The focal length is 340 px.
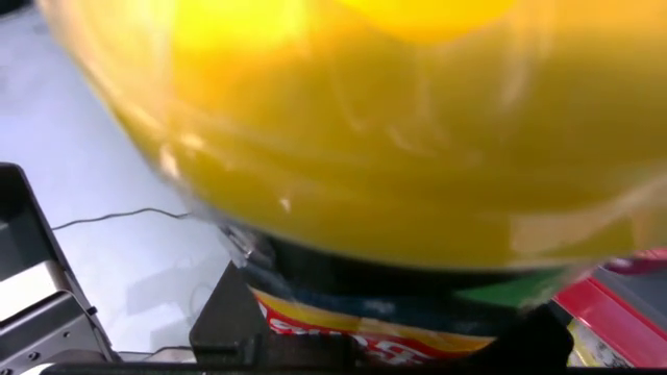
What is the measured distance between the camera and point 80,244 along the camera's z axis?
1270mm

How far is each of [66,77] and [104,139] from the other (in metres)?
0.496

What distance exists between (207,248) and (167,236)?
0.164 m

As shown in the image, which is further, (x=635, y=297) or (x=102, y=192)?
(x=102, y=192)

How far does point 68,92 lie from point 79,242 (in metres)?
0.825

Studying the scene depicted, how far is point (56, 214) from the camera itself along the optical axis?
133.1 centimetres

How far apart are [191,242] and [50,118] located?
3.198 ft

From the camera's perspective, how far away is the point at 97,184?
4.549 ft

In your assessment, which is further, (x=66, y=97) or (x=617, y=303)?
(x=66, y=97)

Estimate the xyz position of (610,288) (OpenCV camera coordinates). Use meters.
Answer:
(0.236, 0.083, 0.291)

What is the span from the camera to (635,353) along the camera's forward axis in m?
0.289

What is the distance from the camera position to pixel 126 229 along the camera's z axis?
50.90 inches

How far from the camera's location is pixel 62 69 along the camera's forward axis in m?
1.717

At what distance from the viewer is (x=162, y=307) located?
1152 mm

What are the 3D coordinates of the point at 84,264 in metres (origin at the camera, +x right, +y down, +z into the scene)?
(-0.886, 0.264, 1.232)

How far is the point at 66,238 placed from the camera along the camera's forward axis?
128.6 cm

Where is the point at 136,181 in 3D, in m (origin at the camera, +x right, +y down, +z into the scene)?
(-0.793, -0.035, 1.390)

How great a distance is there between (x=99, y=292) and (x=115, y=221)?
0.268m

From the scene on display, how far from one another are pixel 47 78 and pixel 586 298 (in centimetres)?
223.0

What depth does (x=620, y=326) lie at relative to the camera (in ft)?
0.953
